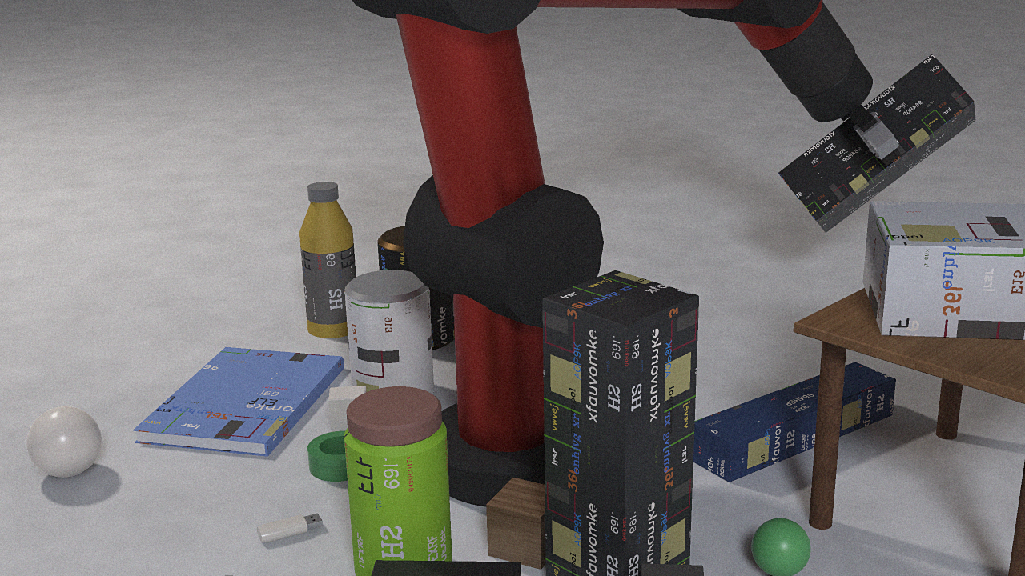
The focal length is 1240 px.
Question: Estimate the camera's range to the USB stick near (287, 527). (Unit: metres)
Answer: 0.909 meters

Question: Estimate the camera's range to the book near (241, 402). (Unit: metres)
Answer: 1.099 meters

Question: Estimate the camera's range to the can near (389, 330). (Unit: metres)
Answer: 1.070 meters

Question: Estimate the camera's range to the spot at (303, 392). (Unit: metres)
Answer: 1.114 meters

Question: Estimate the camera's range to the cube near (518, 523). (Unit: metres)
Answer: 0.864 meters

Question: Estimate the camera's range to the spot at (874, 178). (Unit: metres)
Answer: 1.239 meters

